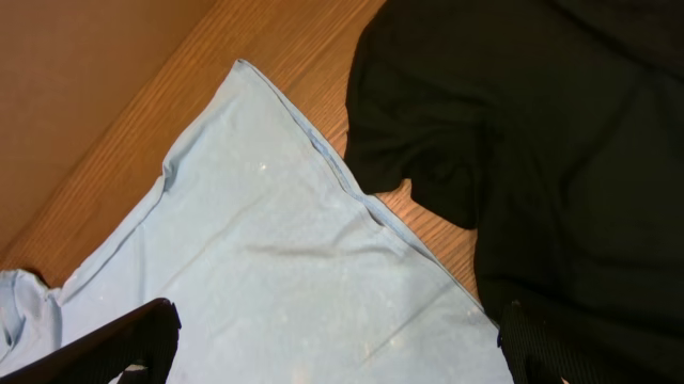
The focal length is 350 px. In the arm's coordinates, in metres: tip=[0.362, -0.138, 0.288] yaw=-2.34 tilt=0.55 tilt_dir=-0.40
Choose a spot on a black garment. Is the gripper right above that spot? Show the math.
Black garment: at (516, 95)
Spot straight below the gripper: (398, 242)
Gap right in the picture ~ 0.122 m
Gap up in the picture ~ 0.153 m
Picture right, in the arm's axes = (cos(yaw), sin(yaw)) = (cos(-2.34), sin(-2.34)) = (-0.696, -0.718)
Picture up, in the arm's axes = (-sin(yaw), cos(yaw)) = (0.718, -0.696)
Move = gap right * picture right + gap up * picture up = 0.122 * (-0.696, -0.718) + 0.153 * (0.718, -0.696) = (0.025, -0.194) m
New position = tip + move = (0.362, -0.138) + (0.025, -0.194) = (0.387, -0.332) m
Distance to move = sqrt(0.025**2 + (-0.194)**2) = 0.196 m
Lined up (within 0.02 m)? 0.196 >= 0.02, so no
